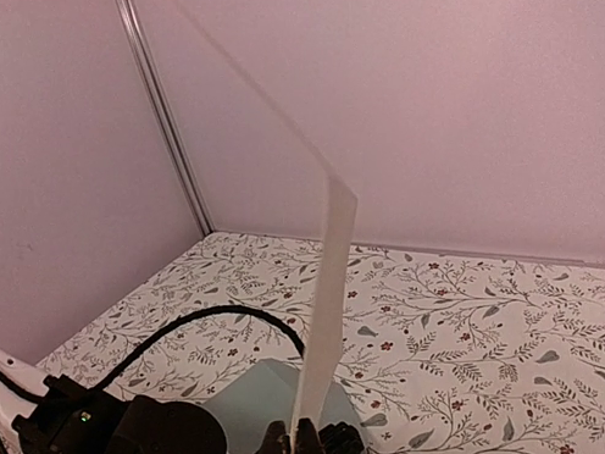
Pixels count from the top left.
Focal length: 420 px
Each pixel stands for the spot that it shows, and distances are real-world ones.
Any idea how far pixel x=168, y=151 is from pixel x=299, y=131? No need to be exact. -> Roughly 0.41 m.
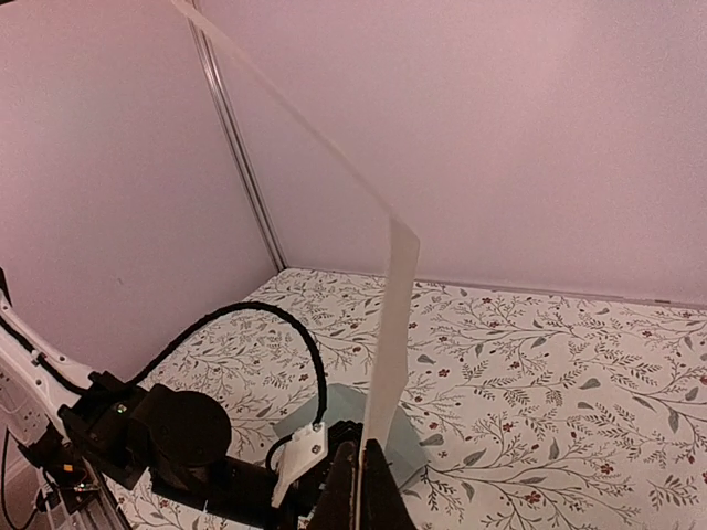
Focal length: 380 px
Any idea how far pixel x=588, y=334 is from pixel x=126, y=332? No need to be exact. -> Roughly 0.95 m.
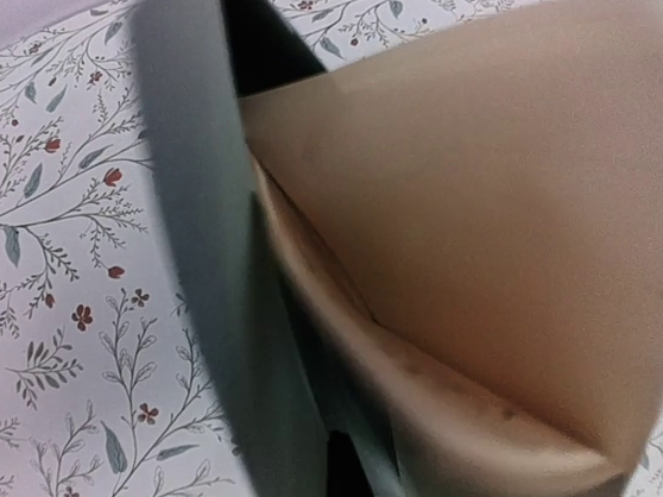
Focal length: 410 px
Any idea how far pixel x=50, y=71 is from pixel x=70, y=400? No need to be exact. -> Roughly 0.30 m.
